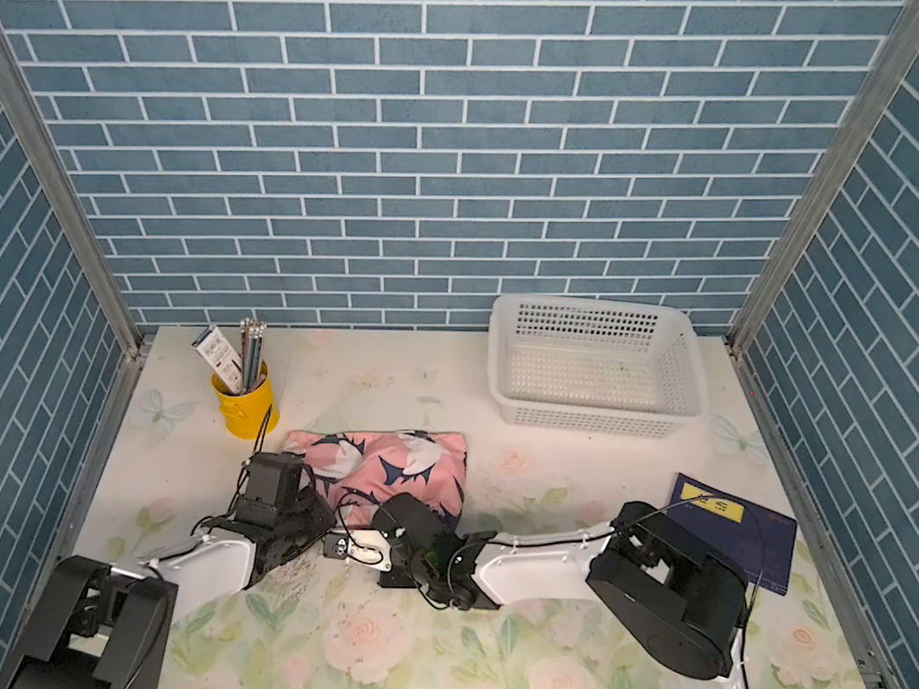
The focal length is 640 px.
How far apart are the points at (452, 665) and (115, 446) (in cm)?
65.5
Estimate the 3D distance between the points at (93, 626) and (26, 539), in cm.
52.7
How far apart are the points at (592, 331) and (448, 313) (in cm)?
27.0
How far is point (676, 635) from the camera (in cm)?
50.1
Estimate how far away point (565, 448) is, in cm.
107.3
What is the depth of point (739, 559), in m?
0.946
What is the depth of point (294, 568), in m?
0.933
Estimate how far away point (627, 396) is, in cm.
114.7
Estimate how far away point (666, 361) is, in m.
1.145
